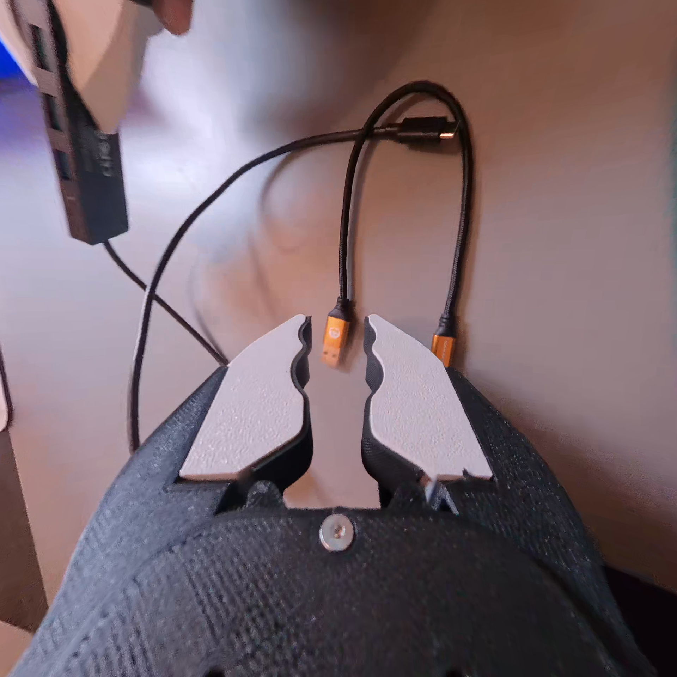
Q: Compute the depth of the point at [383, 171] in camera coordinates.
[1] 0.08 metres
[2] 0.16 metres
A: [2]
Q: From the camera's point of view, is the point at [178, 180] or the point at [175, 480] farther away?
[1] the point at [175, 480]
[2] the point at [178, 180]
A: [2]
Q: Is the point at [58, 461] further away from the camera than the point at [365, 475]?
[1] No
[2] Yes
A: [2]
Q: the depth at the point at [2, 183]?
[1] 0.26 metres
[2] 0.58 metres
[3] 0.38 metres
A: [1]
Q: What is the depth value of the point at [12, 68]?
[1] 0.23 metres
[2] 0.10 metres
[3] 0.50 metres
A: [1]
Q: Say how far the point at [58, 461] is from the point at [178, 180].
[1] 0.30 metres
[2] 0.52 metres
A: [1]
